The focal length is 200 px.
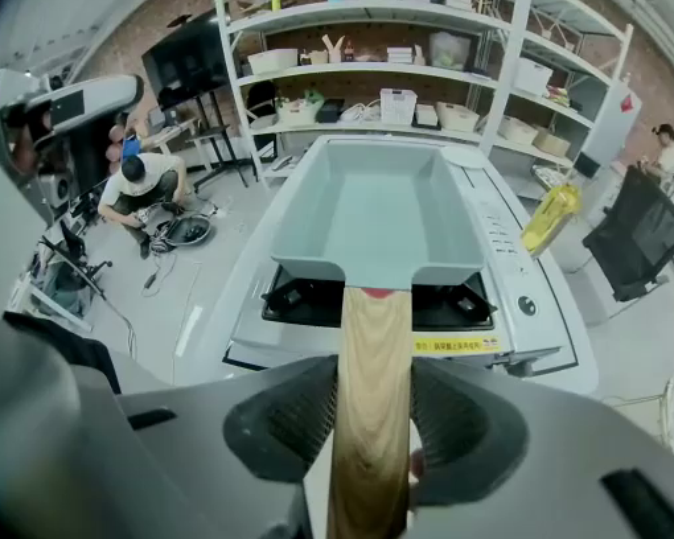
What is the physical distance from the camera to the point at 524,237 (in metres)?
0.24

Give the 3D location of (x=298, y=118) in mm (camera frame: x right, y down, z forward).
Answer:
(-338, -1154, 1323)

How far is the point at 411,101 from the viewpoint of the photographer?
3.456ft

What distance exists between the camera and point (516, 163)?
1.63 m

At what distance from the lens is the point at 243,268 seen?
1.083ft

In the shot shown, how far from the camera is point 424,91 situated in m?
1.41

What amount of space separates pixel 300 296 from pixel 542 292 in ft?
0.88

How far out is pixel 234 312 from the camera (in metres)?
0.28

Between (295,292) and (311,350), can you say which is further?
(295,292)

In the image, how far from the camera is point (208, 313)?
47.16 inches

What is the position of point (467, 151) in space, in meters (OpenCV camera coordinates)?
(0.427, -0.404, 0.521)

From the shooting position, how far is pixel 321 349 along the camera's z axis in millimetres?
165

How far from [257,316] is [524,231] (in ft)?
1.32

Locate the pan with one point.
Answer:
[373, 214]

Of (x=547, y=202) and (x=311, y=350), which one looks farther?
(x=547, y=202)

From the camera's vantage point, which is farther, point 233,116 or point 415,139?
point 233,116

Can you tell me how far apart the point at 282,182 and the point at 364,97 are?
1.24 m

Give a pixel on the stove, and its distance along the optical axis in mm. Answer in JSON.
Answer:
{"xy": [452, 304], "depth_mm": 168}

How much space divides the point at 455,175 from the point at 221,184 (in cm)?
260.2

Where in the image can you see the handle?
(373, 378)
